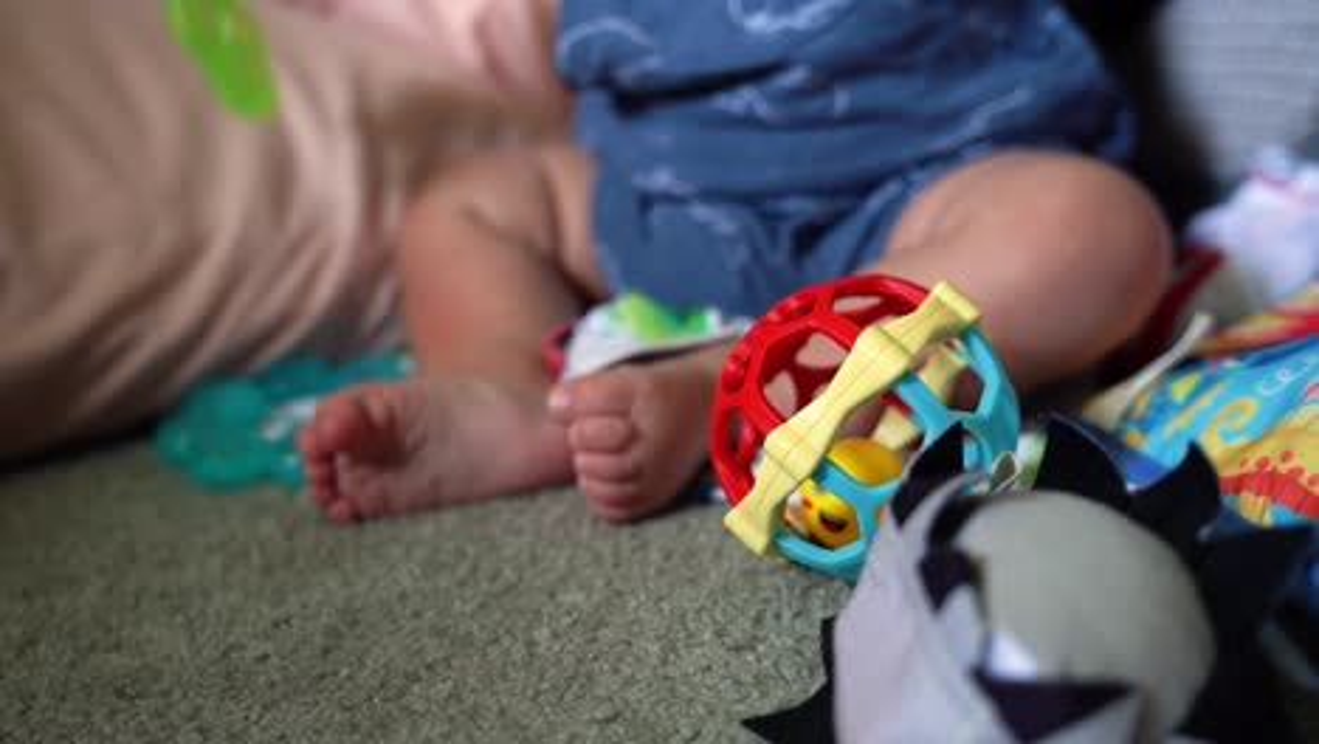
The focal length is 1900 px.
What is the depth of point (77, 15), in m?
0.859
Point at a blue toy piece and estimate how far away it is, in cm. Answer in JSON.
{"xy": [260, 421], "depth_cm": 80.8}
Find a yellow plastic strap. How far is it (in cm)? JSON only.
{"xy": [838, 404], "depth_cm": 55.5}
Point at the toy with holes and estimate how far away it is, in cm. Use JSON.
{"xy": [849, 412], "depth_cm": 55.5}
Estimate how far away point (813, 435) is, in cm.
55.7
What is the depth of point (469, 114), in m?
0.943
